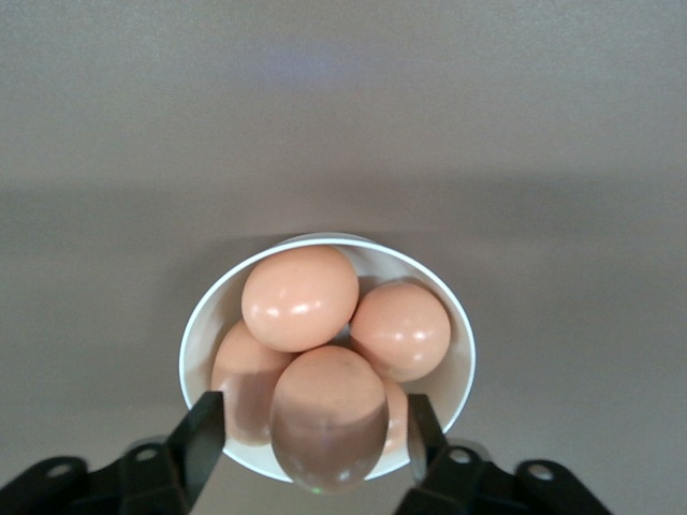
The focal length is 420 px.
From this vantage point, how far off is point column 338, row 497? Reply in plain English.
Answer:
Looks like 25.2 cm.
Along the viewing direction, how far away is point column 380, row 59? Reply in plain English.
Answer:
The depth is 16.9 cm.
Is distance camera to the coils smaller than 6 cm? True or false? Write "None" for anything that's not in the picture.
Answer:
None
